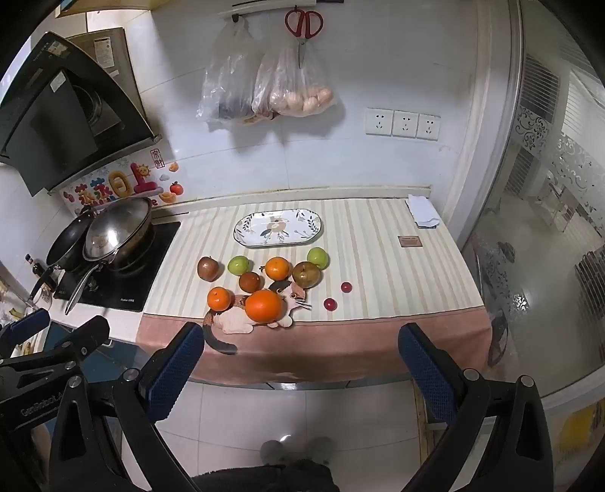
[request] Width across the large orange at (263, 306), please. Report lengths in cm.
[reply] around 8.8 cm
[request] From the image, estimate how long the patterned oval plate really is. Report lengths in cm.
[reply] around 27.9 cm
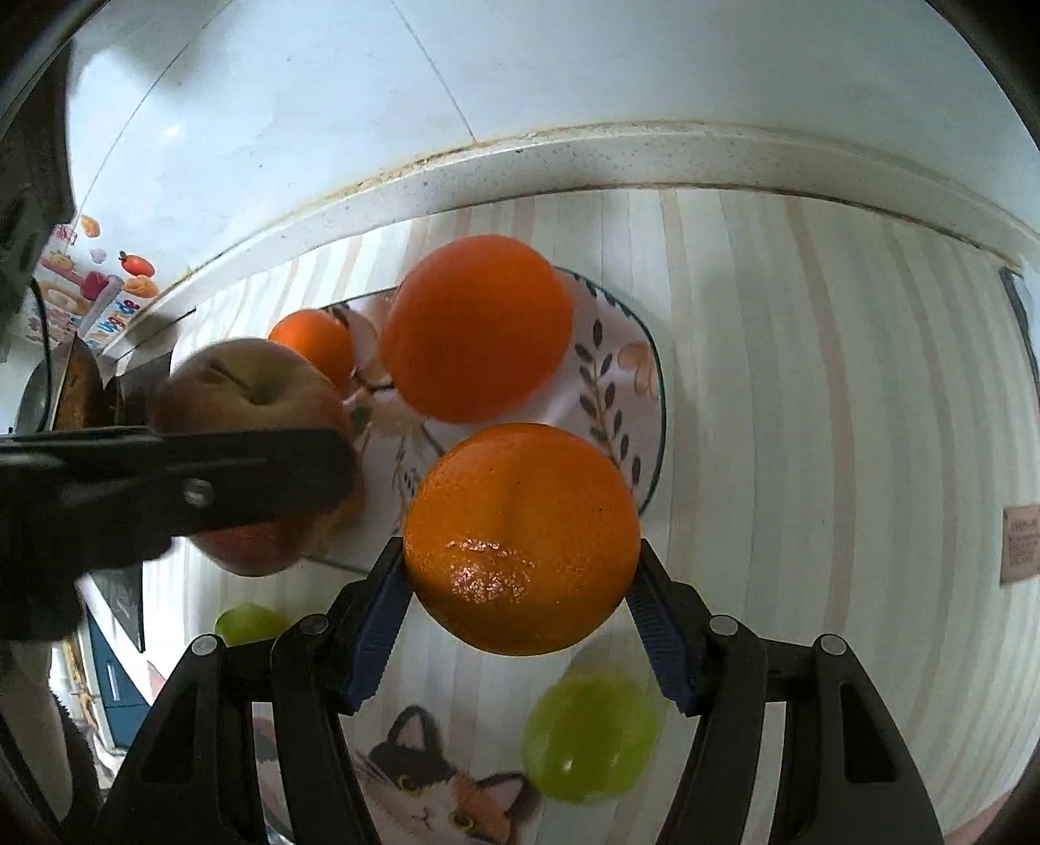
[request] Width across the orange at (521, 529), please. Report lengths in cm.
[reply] around 5.7 cm
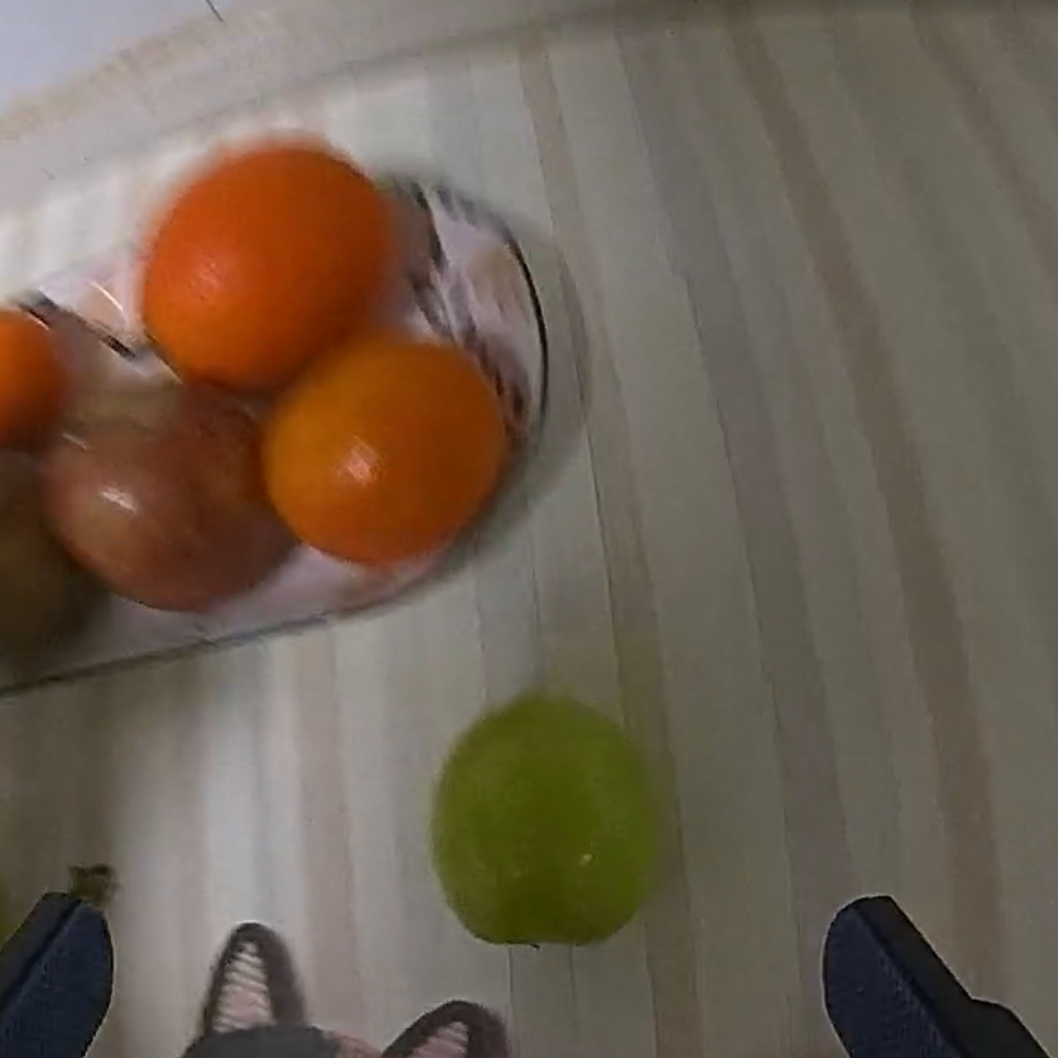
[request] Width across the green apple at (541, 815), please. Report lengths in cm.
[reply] around 5.3 cm
